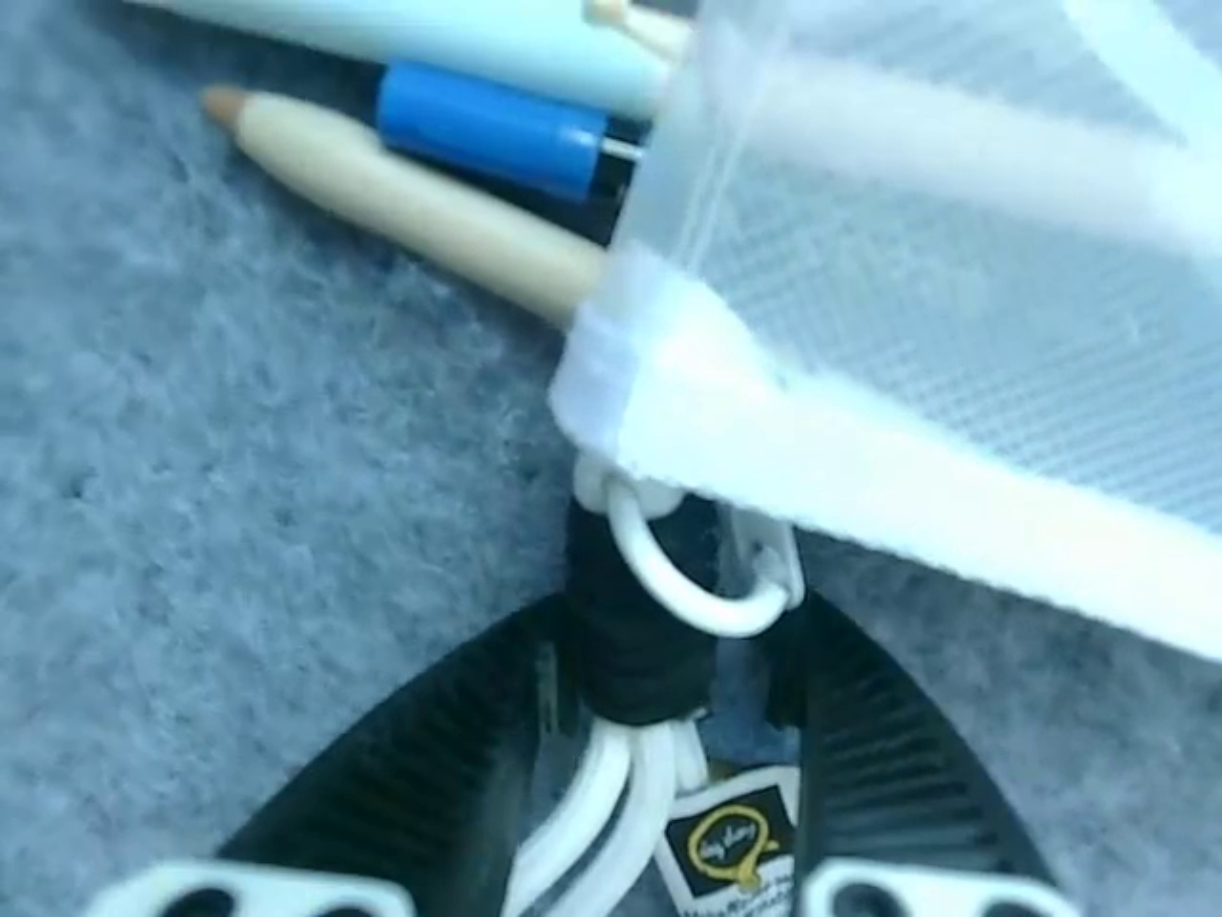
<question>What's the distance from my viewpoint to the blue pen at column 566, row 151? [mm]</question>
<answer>The blue pen at column 566, row 151 sits about 97 mm away.</answer>
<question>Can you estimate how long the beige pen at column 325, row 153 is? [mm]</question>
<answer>It measures roughly 52 mm.</answer>
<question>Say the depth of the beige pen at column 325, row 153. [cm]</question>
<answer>It's 10.2 cm away.</answer>
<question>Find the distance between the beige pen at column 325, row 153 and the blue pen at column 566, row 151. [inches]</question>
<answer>Just about 1.1 in.</answer>
